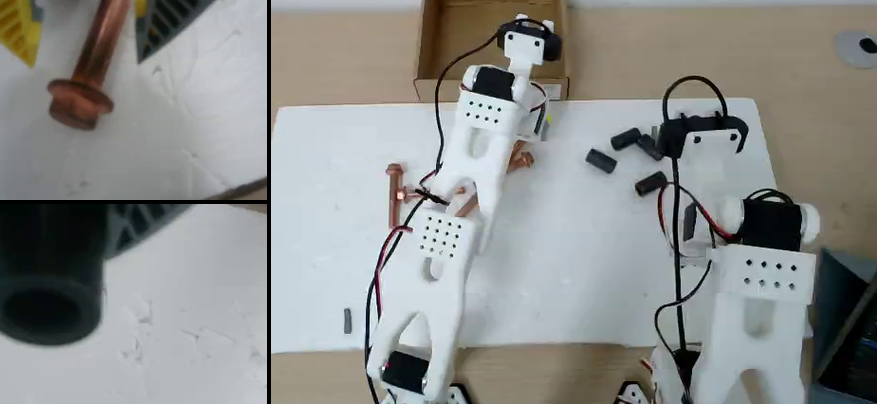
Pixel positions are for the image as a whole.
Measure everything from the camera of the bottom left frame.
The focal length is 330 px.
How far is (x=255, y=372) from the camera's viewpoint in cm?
23.4

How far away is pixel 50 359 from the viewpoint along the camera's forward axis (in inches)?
9.29

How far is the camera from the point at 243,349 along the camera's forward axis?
23.1 cm

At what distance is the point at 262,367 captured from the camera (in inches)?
9.17

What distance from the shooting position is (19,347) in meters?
0.23
